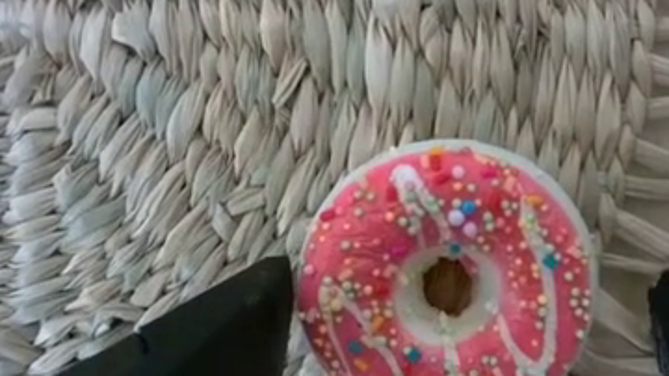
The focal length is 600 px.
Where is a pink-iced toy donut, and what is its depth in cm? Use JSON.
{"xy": [446, 280], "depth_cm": 10.2}
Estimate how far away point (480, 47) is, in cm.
10.6
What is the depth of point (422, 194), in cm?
9.1
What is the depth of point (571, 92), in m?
0.107
